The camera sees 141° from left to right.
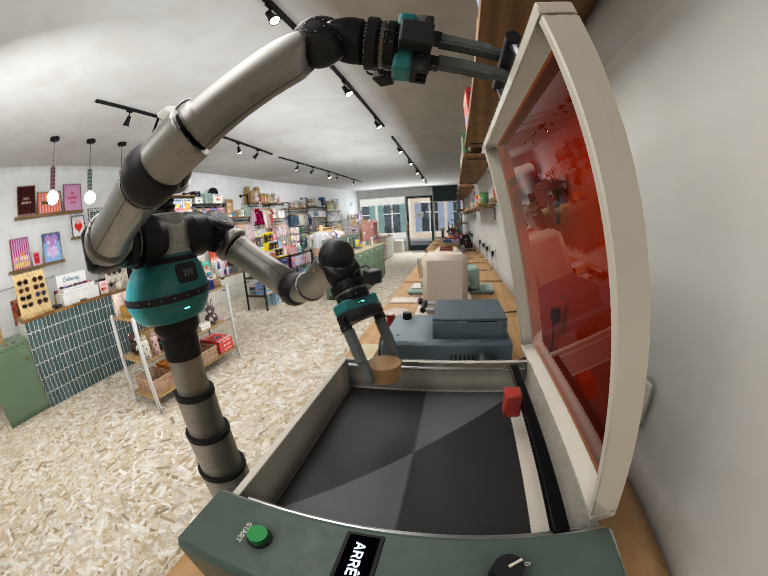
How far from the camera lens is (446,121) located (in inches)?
148.51

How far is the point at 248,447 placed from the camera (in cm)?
170.3

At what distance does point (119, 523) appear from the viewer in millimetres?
873

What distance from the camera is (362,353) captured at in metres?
0.533

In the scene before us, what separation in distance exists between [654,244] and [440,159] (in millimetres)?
6830

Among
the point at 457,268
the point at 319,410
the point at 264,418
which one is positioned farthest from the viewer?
the point at 264,418

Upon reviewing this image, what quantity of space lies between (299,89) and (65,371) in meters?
3.686

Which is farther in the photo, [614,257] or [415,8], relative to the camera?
[415,8]

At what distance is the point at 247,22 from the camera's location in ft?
4.229

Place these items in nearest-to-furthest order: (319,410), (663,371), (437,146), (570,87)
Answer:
(570,87) → (663,371) → (319,410) → (437,146)

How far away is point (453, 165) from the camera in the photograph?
7327 mm

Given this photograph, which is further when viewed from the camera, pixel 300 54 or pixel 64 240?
pixel 64 240

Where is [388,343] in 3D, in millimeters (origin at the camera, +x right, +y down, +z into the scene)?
(8, 104, 582)

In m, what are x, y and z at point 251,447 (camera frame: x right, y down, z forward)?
(-0.851, 1.024, 1.706)

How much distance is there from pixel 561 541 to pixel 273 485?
38.7 centimetres

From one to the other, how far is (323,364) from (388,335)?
2512 millimetres

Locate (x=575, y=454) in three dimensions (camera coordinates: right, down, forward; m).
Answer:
(0.229, 0.199, 0.288)

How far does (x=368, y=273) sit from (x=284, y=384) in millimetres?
2376

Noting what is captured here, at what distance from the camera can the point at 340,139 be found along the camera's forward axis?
4.478 metres

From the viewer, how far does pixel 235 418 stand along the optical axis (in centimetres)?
201.3

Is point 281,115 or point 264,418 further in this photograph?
point 281,115

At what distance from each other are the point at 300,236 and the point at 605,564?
652.5cm

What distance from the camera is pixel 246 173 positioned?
6173 millimetres
